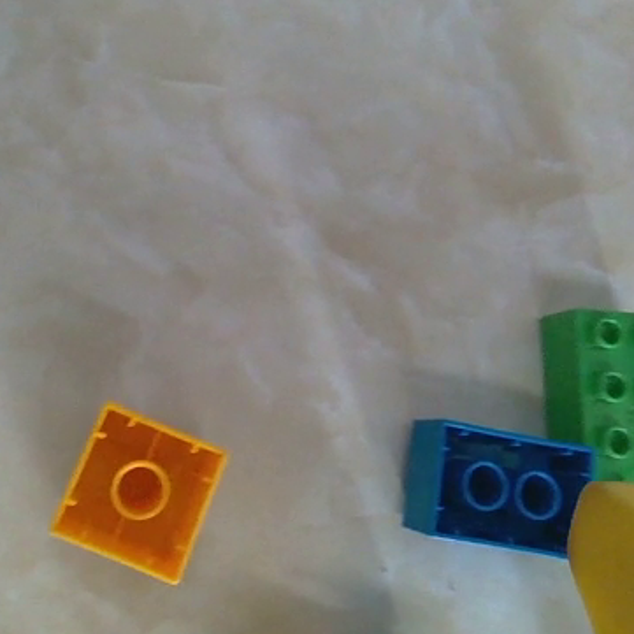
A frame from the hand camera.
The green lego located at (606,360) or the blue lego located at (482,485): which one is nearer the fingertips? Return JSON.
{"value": "blue lego"}
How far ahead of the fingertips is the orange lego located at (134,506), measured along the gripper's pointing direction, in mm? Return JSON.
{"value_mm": 50}
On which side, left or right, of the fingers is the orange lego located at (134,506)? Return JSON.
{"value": "left"}
